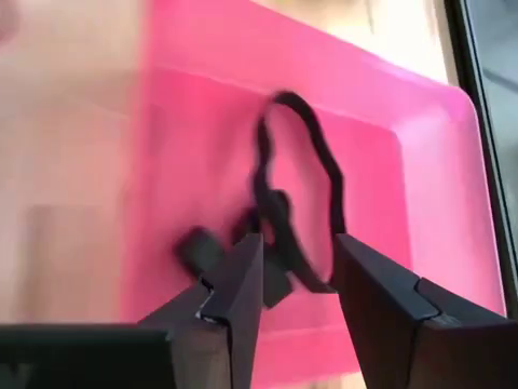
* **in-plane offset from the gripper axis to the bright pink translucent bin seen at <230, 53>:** 3.7 centimetres left, then 6.0 centimetres up
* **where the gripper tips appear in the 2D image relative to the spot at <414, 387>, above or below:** above
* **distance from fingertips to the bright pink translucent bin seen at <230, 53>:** 15.3 centimetres
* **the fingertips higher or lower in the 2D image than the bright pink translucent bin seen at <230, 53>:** lower
